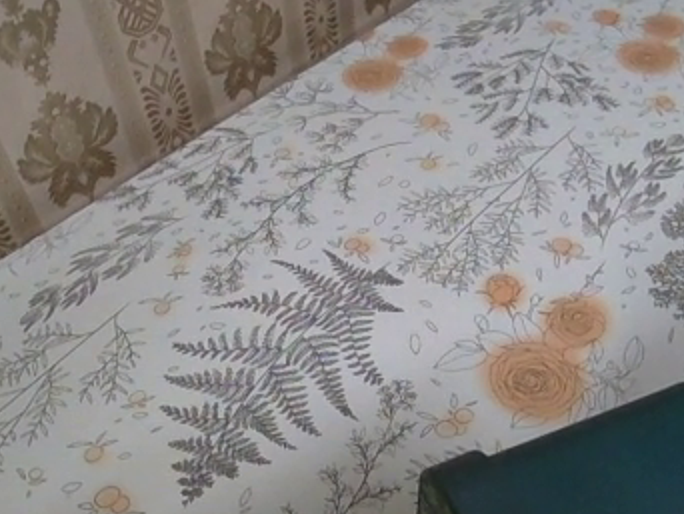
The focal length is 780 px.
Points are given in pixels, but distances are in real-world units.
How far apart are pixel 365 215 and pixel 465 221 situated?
0.055m

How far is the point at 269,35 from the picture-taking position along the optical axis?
0.553 meters

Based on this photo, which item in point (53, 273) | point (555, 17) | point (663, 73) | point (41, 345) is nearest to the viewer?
point (41, 345)

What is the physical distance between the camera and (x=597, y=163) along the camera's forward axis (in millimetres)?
460

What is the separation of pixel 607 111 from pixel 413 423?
25.9cm

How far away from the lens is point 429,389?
354 millimetres

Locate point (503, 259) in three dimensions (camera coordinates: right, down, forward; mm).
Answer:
(83, 2, 410)

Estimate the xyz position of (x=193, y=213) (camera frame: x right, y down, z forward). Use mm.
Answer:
(-86, -25, 455)

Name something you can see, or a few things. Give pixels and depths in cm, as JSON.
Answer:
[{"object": "table", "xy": [277, 265], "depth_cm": 41.9}]

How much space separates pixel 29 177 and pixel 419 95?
249 millimetres

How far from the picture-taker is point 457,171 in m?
0.464

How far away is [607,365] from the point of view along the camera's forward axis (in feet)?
1.169

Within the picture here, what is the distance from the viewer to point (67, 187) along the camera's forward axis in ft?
1.581

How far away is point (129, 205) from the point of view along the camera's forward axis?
46.6cm

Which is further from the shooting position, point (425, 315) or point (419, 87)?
point (419, 87)

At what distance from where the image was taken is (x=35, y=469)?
0.337m

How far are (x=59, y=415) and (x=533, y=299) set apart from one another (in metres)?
0.236

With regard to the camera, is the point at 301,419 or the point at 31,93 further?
the point at 31,93
